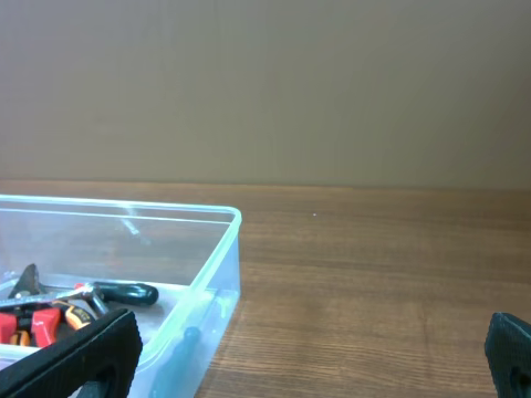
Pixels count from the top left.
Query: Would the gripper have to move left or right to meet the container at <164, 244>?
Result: Left.
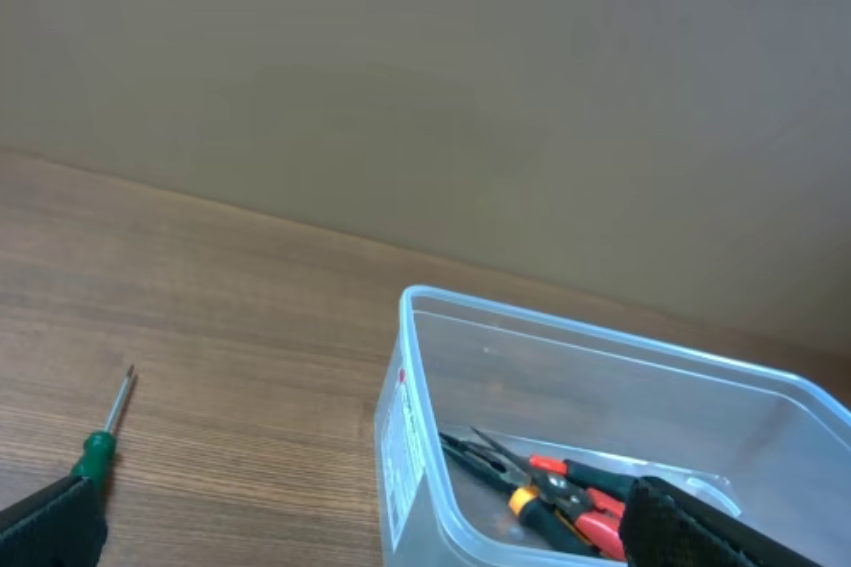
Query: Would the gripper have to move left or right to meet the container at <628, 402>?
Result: Right.
